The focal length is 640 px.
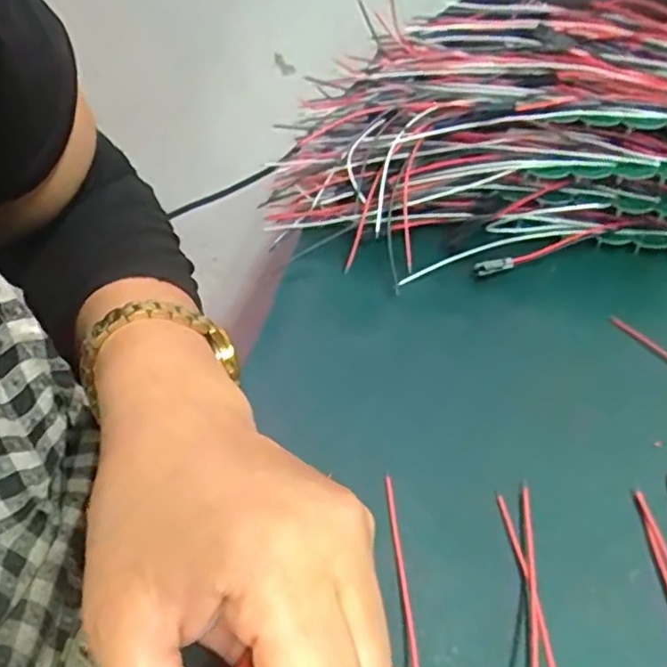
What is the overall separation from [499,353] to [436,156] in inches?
4.25

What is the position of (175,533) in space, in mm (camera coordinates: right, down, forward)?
(-38, 48, 149)

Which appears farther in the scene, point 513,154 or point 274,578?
point 513,154

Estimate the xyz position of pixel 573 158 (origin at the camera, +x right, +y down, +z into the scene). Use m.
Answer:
(0.111, -0.080, 0.312)

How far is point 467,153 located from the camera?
12.90 inches

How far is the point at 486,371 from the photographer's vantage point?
0.933 feet

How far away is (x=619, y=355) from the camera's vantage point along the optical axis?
288 mm

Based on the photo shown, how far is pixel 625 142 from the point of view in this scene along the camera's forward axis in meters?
0.310

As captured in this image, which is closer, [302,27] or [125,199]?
[125,199]

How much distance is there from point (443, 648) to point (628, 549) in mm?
73

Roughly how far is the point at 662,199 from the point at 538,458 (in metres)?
0.148

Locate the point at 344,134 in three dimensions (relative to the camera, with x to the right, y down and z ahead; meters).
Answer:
(0.005, -0.109, 0.363)

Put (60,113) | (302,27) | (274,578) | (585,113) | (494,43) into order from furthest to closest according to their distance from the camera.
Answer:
(302,27), (494,43), (585,113), (60,113), (274,578)

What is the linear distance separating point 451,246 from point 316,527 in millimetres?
218

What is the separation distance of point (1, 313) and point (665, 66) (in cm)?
31.1

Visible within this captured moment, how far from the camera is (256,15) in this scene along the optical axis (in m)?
0.592

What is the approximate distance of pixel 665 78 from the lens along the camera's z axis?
0.314 metres

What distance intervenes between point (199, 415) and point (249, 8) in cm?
50.6

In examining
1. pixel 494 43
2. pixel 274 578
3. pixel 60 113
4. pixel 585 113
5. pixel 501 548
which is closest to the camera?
pixel 274 578

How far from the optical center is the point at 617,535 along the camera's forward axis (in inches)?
8.69

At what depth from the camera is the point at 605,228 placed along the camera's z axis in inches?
13.02

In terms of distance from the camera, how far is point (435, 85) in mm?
341

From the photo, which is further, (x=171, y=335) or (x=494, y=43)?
(x=494, y=43)
